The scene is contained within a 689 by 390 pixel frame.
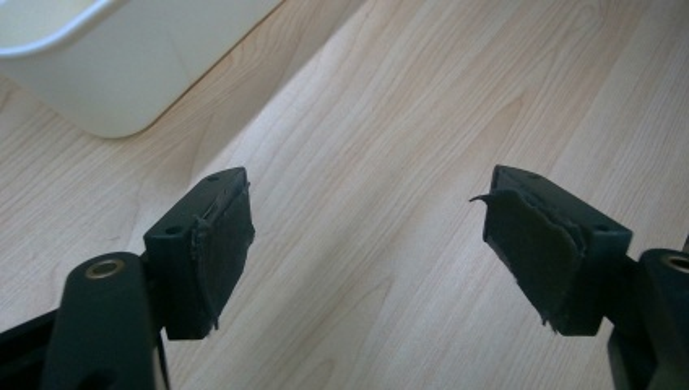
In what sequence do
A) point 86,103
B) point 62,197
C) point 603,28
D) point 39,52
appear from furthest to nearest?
point 603,28 → point 62,197 → point 86,103 → point 39,52

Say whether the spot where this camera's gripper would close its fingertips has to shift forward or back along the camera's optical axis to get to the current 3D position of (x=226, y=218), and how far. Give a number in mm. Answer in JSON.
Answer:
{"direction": "back", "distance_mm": 19}

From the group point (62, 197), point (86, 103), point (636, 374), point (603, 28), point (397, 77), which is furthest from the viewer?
point (603, 28)

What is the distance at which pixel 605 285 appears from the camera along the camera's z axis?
72 mm

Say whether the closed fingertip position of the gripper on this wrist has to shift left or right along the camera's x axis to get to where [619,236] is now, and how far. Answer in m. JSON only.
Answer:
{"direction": "right", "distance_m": 0.049}

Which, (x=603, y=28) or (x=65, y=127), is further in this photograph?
(x=603, y=28)

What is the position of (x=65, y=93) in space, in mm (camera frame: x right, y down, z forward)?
(-117, -43, 147)

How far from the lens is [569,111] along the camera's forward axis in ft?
0.728

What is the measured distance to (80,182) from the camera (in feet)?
0.597

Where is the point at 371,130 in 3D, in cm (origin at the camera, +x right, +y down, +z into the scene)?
(1.5, -3.8, 20.6)

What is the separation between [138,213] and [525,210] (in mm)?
177

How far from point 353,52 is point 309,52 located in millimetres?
28

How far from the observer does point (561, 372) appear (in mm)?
171

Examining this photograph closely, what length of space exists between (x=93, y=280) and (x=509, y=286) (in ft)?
0.591

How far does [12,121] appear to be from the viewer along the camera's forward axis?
189 mm

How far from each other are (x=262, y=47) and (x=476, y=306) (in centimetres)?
19.3

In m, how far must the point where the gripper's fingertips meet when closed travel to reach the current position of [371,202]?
0.085

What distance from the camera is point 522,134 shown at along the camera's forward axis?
21.3 cm

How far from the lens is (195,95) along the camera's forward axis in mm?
204

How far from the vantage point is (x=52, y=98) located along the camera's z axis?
150mm

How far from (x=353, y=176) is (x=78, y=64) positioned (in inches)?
5.13

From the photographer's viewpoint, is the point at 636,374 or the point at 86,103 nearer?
the point at 636,374

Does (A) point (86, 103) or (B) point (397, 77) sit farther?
(B) point (397, 77)

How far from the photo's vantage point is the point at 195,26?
0.572 feet

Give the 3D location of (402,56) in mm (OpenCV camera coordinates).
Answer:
(37, -89, 225)

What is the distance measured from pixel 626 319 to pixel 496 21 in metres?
0.229

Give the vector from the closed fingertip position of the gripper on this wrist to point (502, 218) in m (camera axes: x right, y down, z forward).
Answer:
(0.040, 0.011, -0.008)
